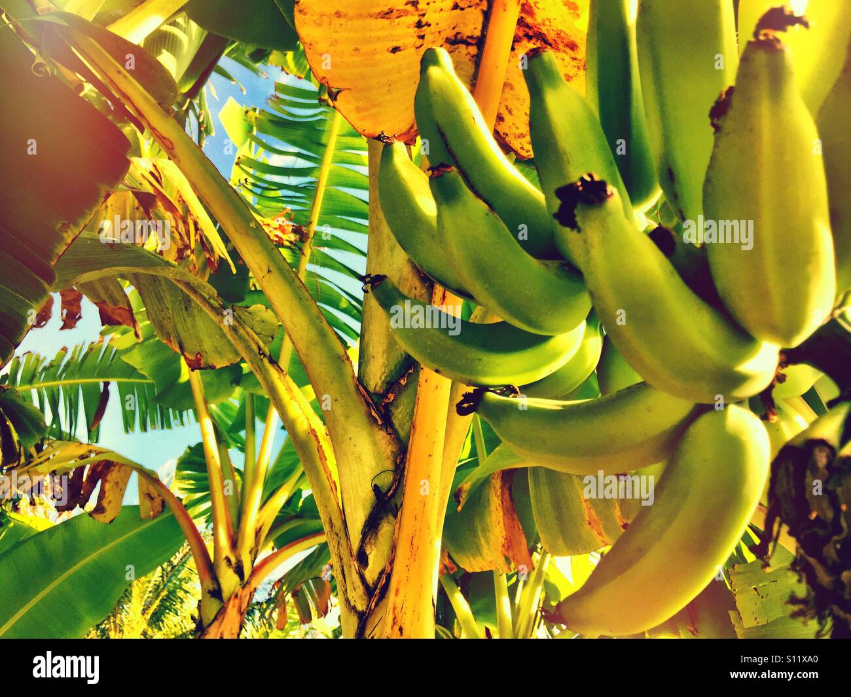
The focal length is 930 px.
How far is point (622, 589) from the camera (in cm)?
45.7
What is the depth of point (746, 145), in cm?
42.2
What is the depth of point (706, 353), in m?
0.447
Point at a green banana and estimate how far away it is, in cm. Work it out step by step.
Position in the image: (770, 203)
Edge pixels: (760, 39), (780, 343)
Span in pixels = sqrt((780 - 760)^2 + (343 - 39)^2) = 305 px
True span: about 14.0 cm
Depth = focal length * true span / span in pixels = 930 * 14.0 / 305 = 42.7 cm
